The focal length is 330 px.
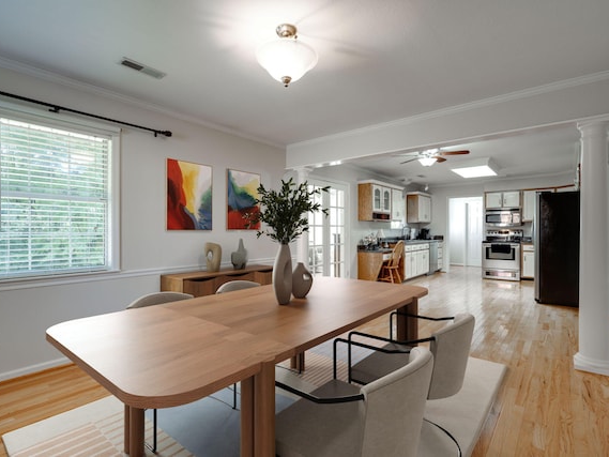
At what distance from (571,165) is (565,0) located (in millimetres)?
6122

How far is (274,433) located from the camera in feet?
3.77

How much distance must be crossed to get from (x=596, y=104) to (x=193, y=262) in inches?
159

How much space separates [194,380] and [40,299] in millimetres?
2522

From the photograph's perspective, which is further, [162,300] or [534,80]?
[534,80]

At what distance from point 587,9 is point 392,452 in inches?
98.7

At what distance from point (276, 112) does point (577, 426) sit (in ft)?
11.4

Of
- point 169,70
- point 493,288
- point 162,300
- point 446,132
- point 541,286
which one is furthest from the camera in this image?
point 493,288

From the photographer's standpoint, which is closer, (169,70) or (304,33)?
(304,33)

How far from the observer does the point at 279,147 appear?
192 inches

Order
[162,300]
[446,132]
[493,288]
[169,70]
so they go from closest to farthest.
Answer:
[162,300] → [169,70] → [446,132] → [493,288]

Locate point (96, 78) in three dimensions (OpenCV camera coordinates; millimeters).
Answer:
(-1752, -1262, 2714)

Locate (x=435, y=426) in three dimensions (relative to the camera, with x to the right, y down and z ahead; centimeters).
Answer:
(79, 120, 204)

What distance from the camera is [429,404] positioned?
2.30 metres

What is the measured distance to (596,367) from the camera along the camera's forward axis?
2.83 metres

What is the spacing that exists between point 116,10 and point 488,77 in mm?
2741

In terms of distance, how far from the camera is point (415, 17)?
198 cm

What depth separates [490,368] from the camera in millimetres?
2879

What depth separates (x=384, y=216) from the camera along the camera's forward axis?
726cm

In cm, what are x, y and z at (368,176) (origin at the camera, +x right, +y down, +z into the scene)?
(133, -109, 694)

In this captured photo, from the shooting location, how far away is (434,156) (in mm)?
4941

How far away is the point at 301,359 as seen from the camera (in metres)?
2.81

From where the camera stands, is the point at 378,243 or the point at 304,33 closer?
the point at 304,33
